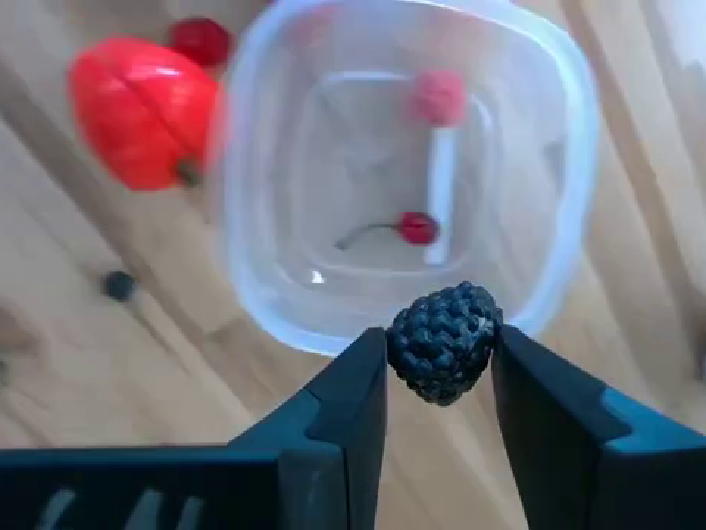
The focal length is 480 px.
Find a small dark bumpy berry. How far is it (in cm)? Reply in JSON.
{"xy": [444, 337], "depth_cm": 10.1}
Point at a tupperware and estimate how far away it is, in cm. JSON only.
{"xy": [247, 221], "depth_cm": 24.6}
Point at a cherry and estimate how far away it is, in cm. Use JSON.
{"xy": [421, 228], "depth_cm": 26.2}
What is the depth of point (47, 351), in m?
0.237
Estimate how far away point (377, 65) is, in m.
0.242
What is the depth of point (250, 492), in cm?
3.6
